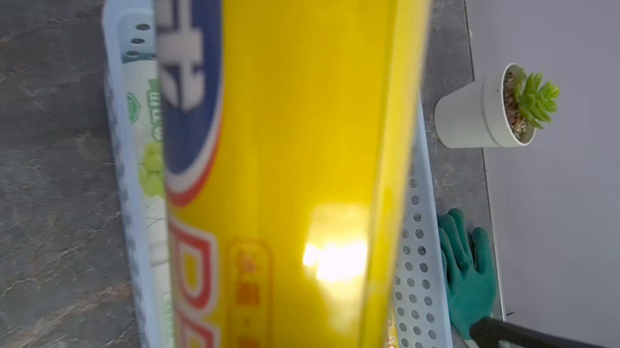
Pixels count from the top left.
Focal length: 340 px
Where along the depth axis is the green glove at (467, 257), counting from the camera, in inches? Roughly is fine. 17
How wide must the gripper open to fit around the large potted plant at (494, 114), in inches? Roughly is fine. 3
Checking: how far is the large potted plant at (494, 114) from my camera right now, in inches? Roughly is fine. 15
